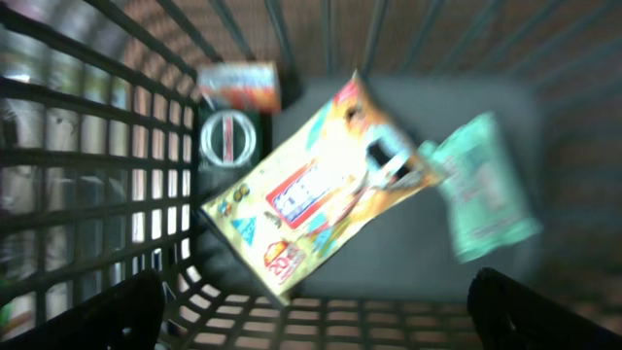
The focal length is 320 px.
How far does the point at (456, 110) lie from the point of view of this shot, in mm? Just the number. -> 319
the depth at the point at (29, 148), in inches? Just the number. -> 6.6
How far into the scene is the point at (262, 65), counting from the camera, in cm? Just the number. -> 28.9
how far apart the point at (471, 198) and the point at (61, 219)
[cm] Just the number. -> 32.6
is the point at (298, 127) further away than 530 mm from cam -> nope
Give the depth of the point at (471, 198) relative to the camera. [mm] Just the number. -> 306
